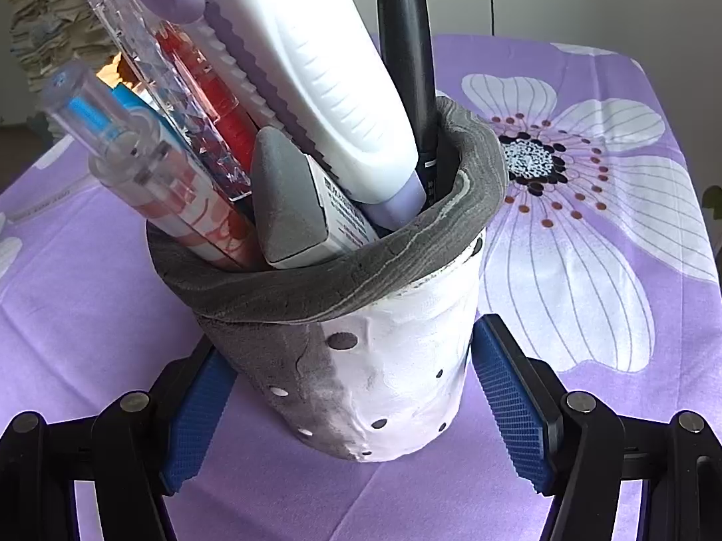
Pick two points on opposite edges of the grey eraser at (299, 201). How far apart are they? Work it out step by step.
Physical size ≈ 1.4 cm
Opposite edges: (258, 238), (328, 176)
Apparent size = √((328 − 258)² + (238 − 176)²) = 94 px
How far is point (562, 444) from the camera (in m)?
0.065
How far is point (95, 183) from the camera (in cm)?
28.6
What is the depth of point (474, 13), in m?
0.546
